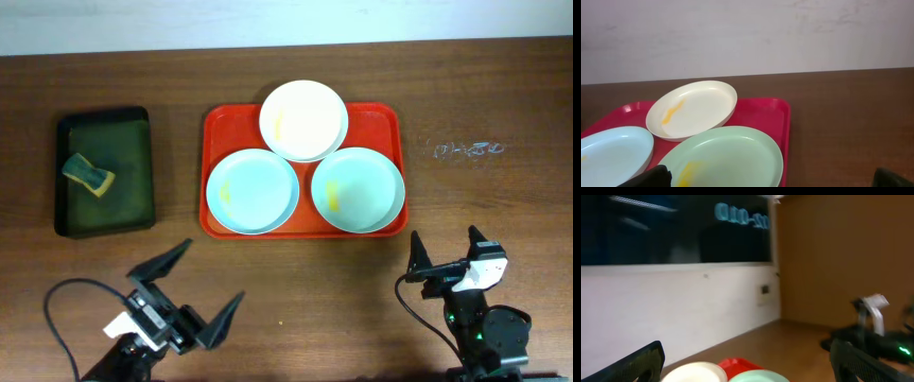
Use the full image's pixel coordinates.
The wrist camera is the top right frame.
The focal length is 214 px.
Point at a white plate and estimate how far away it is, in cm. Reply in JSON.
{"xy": [693, 109], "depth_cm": 46.6}
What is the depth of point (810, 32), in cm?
56.5
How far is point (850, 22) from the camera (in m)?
0.544
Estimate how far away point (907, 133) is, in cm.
35.7
